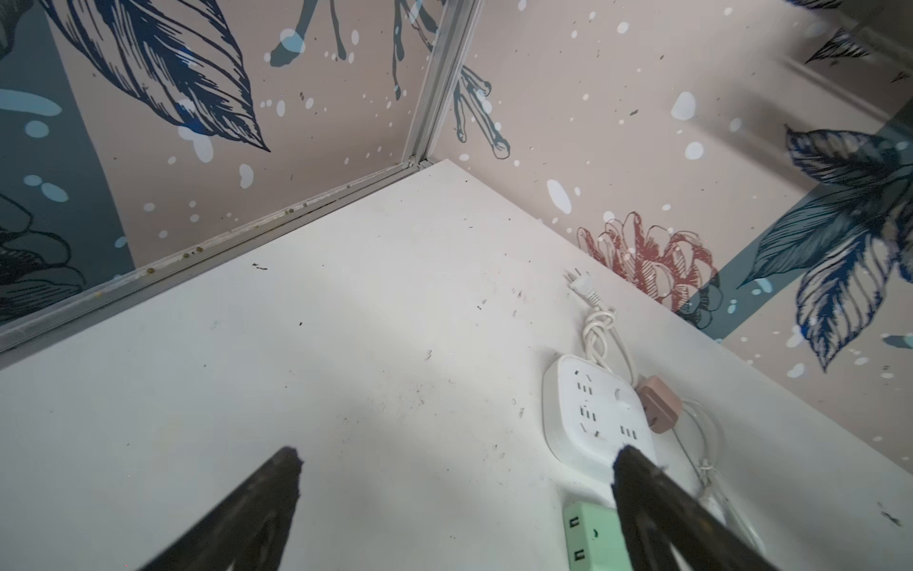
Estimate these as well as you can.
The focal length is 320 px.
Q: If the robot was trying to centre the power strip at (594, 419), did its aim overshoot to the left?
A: yes
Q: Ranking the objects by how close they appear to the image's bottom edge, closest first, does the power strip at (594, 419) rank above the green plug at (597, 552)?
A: no
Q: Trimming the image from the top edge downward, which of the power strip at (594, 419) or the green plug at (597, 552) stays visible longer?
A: the green plug
